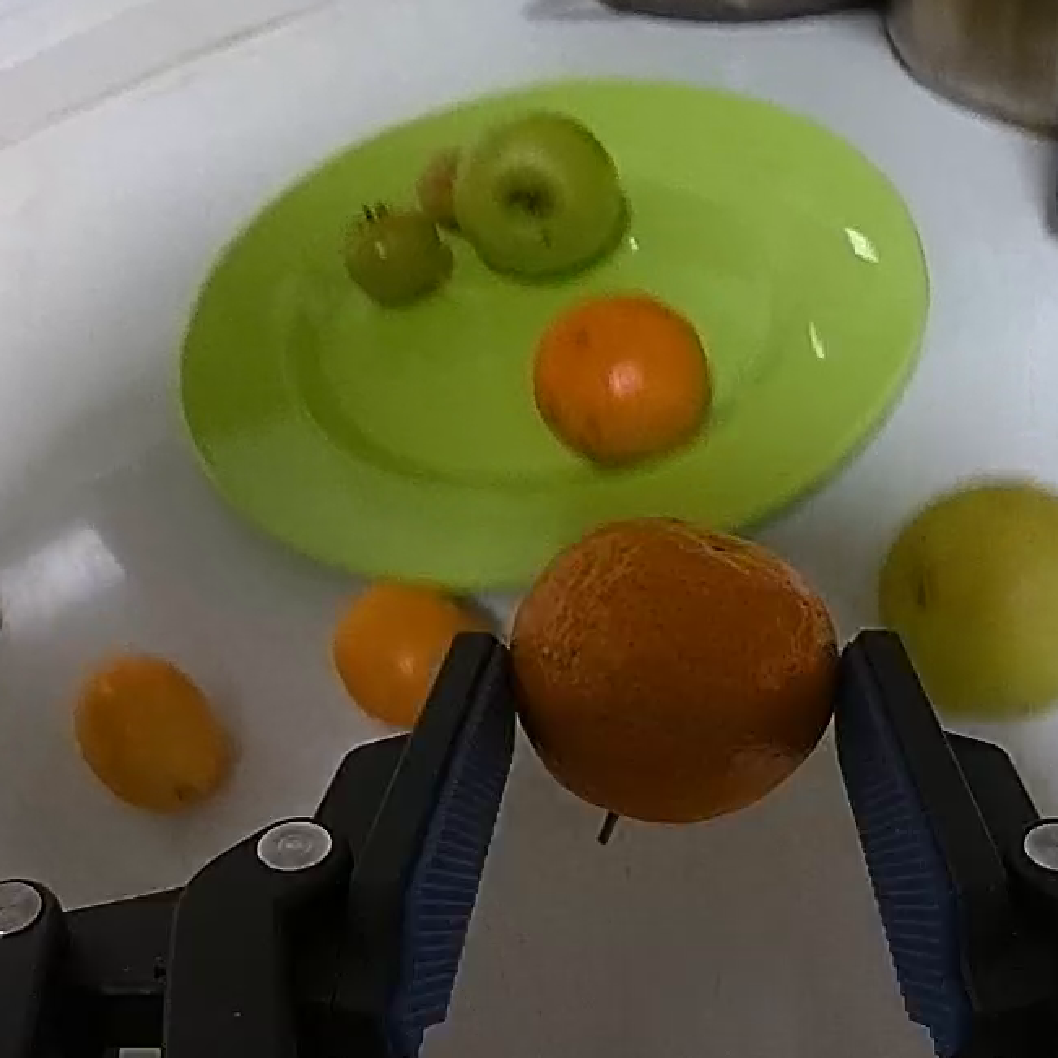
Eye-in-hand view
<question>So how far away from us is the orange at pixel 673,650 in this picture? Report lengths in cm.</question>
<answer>10.8 centimetres.</answer>
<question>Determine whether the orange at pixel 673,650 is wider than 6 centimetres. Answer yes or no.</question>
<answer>No.</answer>
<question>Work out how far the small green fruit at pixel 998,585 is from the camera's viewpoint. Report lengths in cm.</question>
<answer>17.7 centimetres.</answer>
